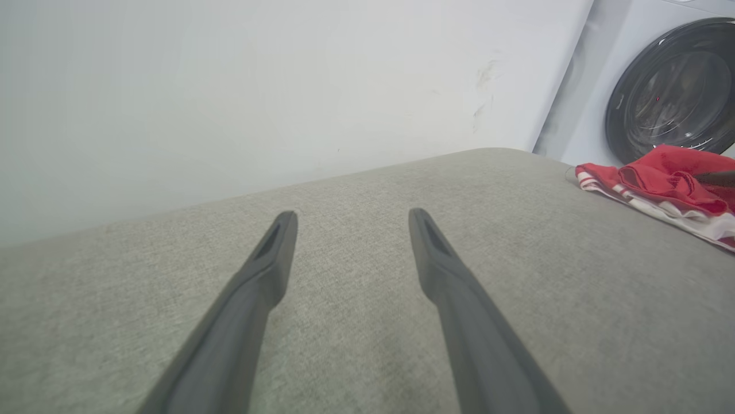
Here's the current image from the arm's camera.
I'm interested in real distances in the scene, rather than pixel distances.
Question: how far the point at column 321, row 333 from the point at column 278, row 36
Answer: 35.5 centimetres.

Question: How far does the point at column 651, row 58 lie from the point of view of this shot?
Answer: 76.0 centimetres.

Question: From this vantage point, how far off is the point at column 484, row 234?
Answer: 22.5 centimetres.

